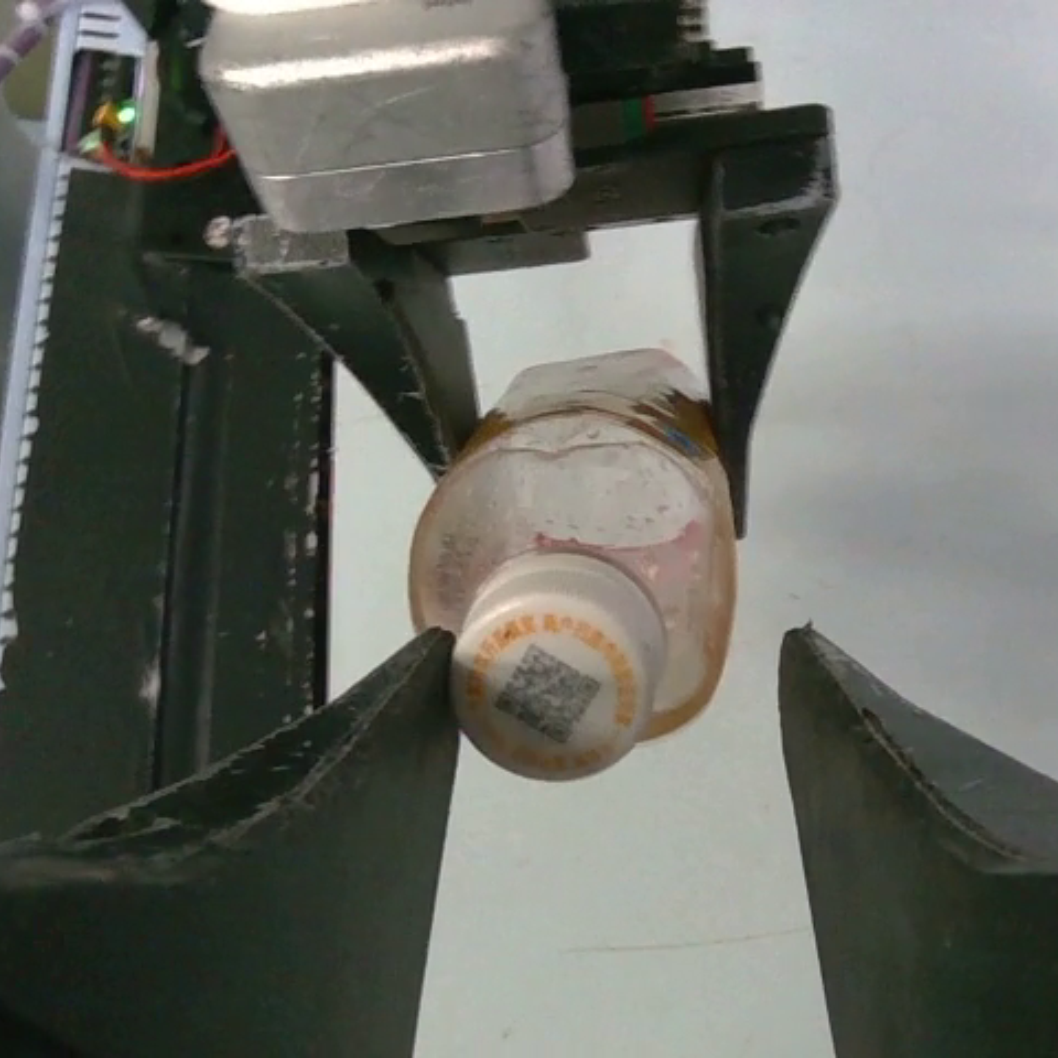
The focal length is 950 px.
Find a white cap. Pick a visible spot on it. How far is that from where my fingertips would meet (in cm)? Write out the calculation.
Where the fingertips would meet: at (618, 644), depth ≈ 14.9 cm
White cap: at (558, 651), depth ≈ 13.4 cm
Forward = object depth - fingertip depth = 13.4 - 14.9 = -1.5 cm
Right of the fingertips ≈ -0.8 cm
Down from the fingertips ≈ -0.1 cm
Straight-line distance = √(forward² + right² + down²) = √((-1.5)² + (-0.8)² + (-0.1)²) = 1.7 cm
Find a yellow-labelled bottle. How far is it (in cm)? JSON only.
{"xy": [571, 563], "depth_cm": 14.0}
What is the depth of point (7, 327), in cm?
41.1
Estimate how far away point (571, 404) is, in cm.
18.6
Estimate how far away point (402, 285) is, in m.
0.195
